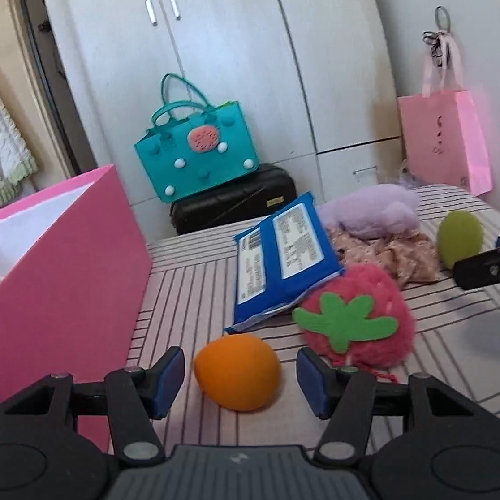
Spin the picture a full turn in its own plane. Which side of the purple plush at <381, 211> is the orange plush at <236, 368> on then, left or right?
left
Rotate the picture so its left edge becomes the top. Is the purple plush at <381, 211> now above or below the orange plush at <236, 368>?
below
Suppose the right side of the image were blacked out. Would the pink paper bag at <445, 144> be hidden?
yes
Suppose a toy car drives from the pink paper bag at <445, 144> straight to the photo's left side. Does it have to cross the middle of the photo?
yes
